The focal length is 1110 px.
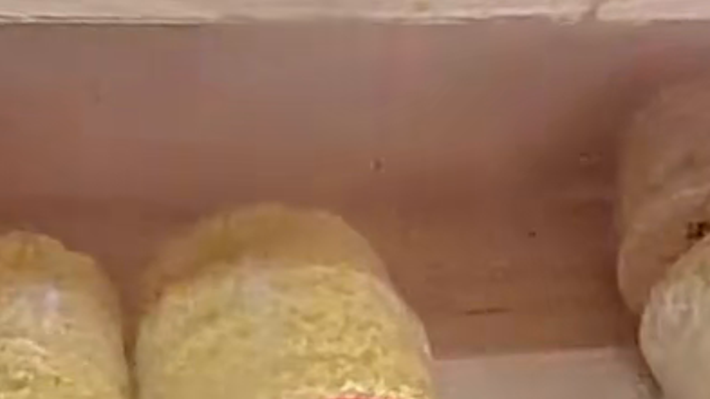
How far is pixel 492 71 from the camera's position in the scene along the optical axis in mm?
734

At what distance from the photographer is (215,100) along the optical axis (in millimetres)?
650

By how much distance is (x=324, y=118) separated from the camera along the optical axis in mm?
713

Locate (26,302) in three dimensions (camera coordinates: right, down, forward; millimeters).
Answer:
(-121, 38, 407)

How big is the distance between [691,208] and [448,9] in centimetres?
29.7

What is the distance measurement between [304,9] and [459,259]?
523 millimetres

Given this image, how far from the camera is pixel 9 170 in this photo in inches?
24.94

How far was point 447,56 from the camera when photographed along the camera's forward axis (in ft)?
2.38

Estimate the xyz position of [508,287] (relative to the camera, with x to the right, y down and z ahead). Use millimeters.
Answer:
(112, 65, 809)

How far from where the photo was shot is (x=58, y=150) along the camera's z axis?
0.63 meters

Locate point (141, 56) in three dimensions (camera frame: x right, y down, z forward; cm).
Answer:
(-11.8, -7.9, 61.7)

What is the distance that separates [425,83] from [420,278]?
0.480 feet

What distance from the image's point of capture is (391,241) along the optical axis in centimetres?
77.2

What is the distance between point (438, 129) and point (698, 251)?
26.0cm

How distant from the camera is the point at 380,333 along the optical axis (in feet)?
1.40

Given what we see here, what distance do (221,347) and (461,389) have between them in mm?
313

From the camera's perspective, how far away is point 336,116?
2.353 ft

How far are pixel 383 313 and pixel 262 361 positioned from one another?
5.9cm
